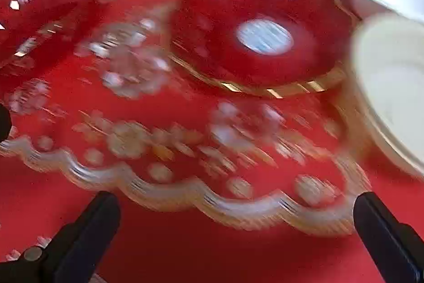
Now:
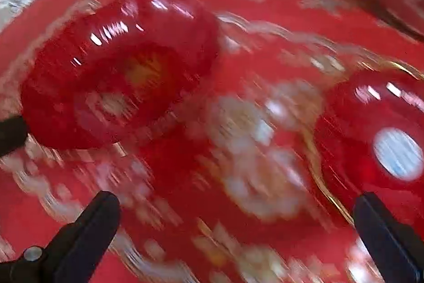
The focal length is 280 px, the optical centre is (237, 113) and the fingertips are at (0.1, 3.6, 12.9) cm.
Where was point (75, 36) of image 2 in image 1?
out of view
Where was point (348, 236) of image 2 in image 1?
[209, 101]
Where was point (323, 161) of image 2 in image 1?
[182, 46]
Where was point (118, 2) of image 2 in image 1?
out of view
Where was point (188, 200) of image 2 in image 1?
[72, 99]
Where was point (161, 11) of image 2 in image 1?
out of view
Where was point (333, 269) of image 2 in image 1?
[197, 133]
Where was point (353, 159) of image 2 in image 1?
[215, 44]
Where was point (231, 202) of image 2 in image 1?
[107, 90]
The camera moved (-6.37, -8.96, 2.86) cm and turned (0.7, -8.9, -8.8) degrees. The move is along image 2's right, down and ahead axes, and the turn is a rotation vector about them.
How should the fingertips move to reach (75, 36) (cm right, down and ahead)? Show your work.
Match in image 1: out of view, so can't triangulate
Depth ≈ 25.9 cm
Right of the camera ≈ -17.6 cm
Down from the camera ≈ -8.4 cm
From the fingertips = (right, down, depth) - fingertips = (-17.6, -8.4, 25.9) - (0.1, 3.6, 12.9) = (-17.7, -12.0, 13.0) cm
Between the fingers? no
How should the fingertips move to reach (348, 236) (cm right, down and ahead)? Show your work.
Match in image 1: (209, 101)
Lens distortion: too large to triangulate
Depth ≈ 16.9 cm
Right of the camera ≈ 7.7 cm
Down from the camera ≈ 8.5 cm
From the fingertips = (right, down, depth) - fingertips = (7.7, 8.5, 16.9) - (0.1, 3.6, 12.9) = (7.6, 4.9, 4.0) cm
Between the fingers? no
